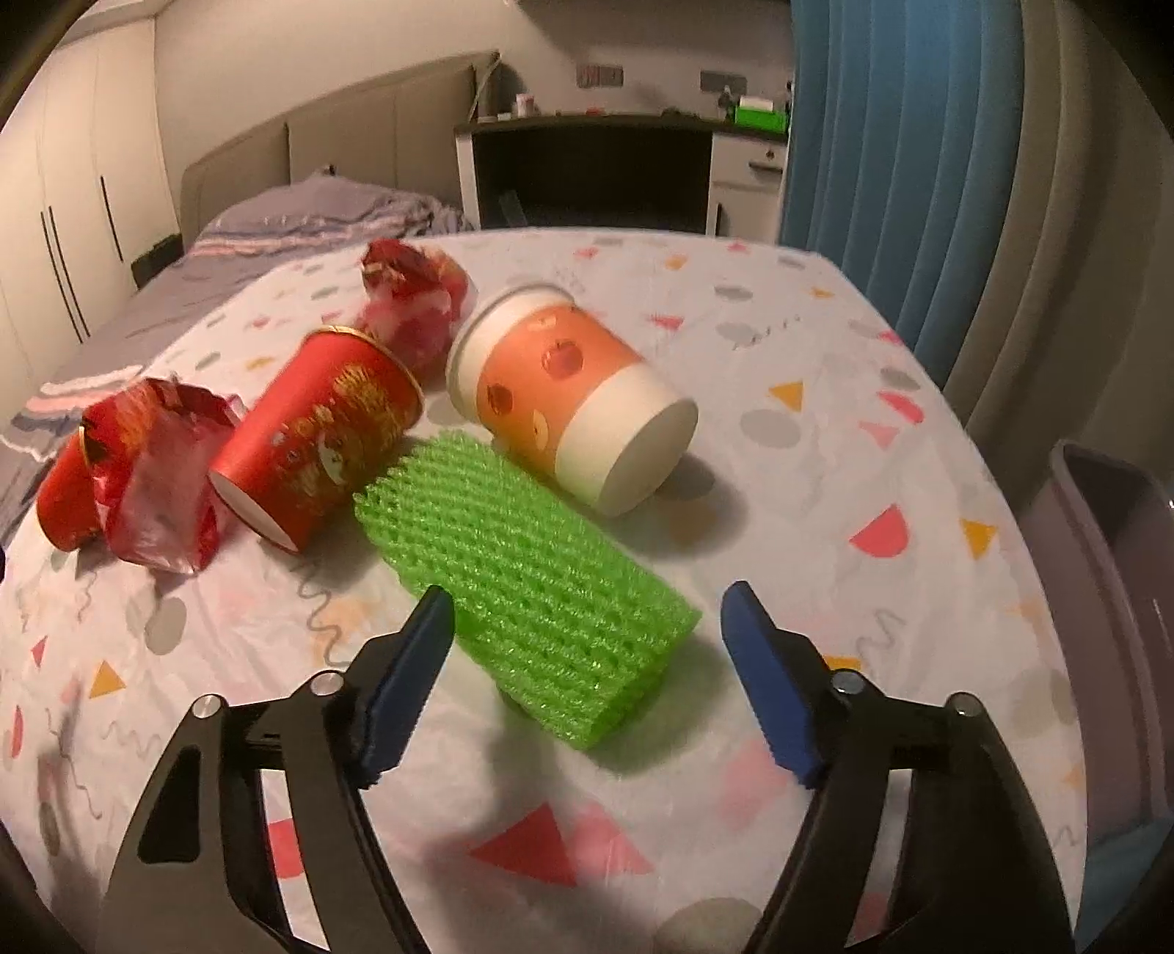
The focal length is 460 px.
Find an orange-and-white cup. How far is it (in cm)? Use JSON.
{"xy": [566, 397], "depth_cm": 14.8}
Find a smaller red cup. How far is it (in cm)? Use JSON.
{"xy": [316, 434], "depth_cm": 14.7}
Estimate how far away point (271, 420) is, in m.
0.14
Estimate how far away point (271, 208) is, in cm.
115.0
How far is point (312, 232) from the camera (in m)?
1.13
